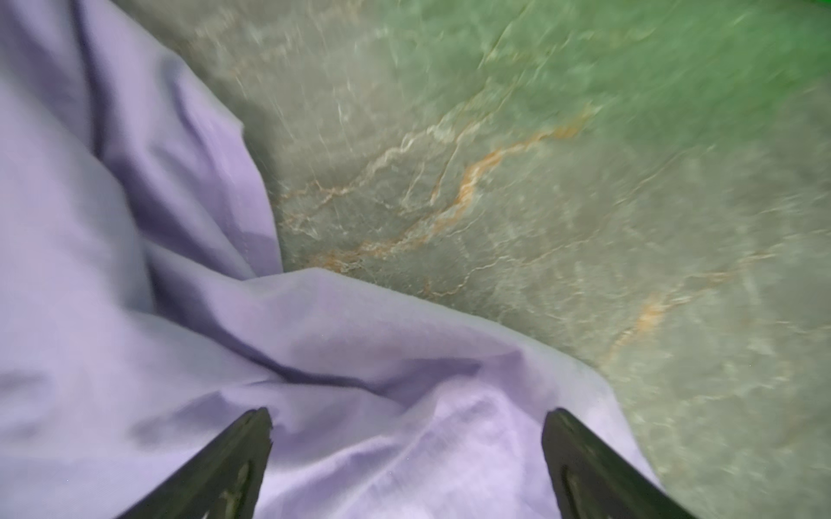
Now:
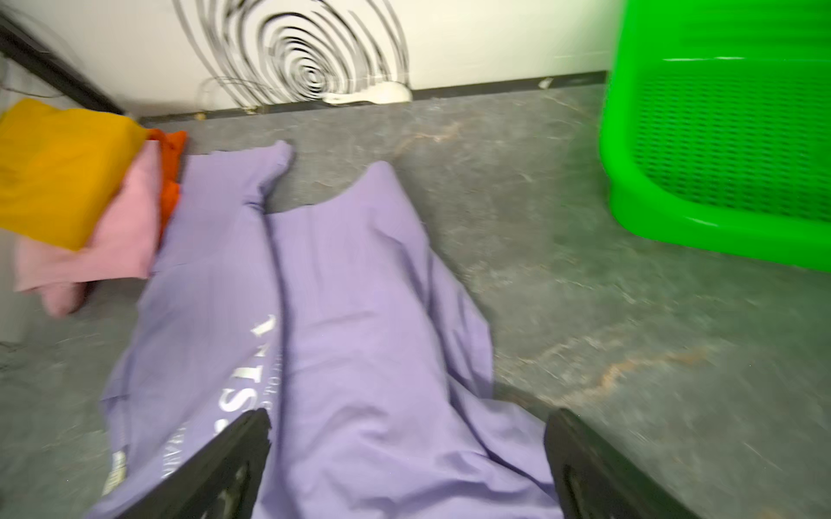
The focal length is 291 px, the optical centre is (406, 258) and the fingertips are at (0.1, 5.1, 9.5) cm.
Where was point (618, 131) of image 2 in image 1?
out of view
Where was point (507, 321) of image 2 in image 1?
[294, 126]
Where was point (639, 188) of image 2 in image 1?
out of view
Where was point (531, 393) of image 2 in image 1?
[351, 244]
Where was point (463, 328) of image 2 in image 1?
[194, 148]
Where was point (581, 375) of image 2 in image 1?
[427, 192]
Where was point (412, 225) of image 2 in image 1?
out of view
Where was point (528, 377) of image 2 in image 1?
[344, 219]
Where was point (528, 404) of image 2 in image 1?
[351, 268]
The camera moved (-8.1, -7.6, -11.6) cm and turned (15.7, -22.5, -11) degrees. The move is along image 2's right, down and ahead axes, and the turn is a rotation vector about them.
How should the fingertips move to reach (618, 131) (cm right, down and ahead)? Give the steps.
Match in image 1: out of view, so can't triangulate
Depth: about 20.4 cm
Right of the camera: about 14.9 cm
Down from the camera: about -8.4 cm
Offset = (right, down, depth) - fingertips = (14.9, -8.4, 20.4) - (0.1, 5.1, 9.5) = (14.8, -13.5, 10.9) cm
Between the fingers? no
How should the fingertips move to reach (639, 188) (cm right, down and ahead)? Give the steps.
Match in image 1: out of view, so can't triangulate
Depth: about 18.9 cm
Right of the camera: about 15.2 cm
Down from the camera: about -4.3 cm
Offset = (right, down, depth) - fingertips = (15.2, -4.3, 18.9) - (0.1, 5.1, 9.5) = (15.1, -9.4, 9.4) cm
Between the fingers? no
